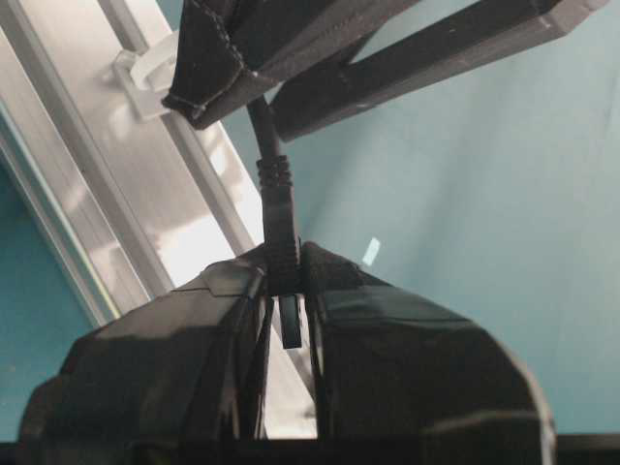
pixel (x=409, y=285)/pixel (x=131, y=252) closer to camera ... Pixel (x=131, y=252).
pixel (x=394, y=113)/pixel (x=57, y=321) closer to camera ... Pixel (x=57, y=321).
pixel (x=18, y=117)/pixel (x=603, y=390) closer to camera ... Pixel (x=18, y=117).
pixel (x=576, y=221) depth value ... 0.324 metres.
